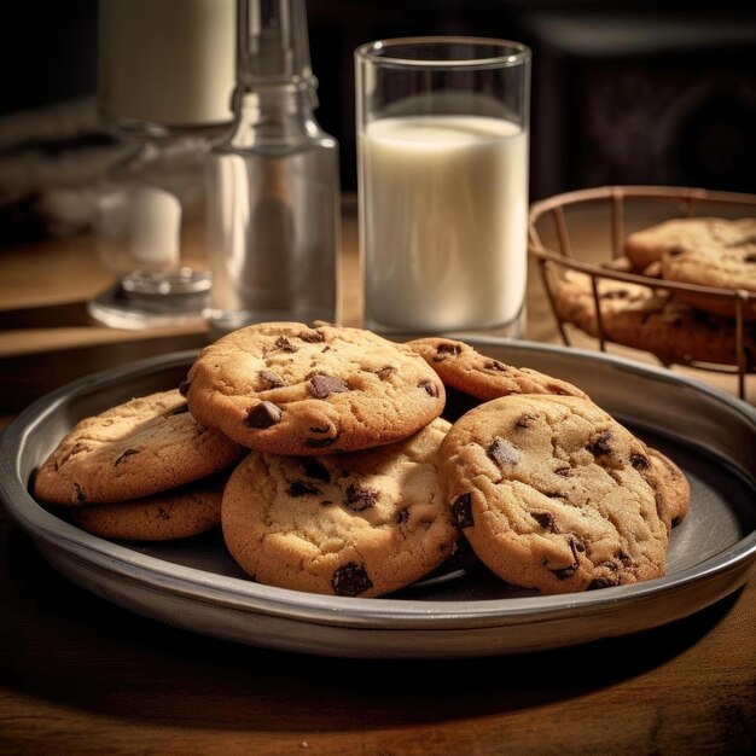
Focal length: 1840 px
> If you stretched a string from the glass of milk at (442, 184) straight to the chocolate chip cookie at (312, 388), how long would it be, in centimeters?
22.6cm.
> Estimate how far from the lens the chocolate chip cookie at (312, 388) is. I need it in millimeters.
591mm.
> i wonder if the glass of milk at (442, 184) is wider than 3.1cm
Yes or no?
Yes.
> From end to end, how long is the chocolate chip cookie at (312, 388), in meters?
0.084m.
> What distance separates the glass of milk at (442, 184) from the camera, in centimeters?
79.4cm.
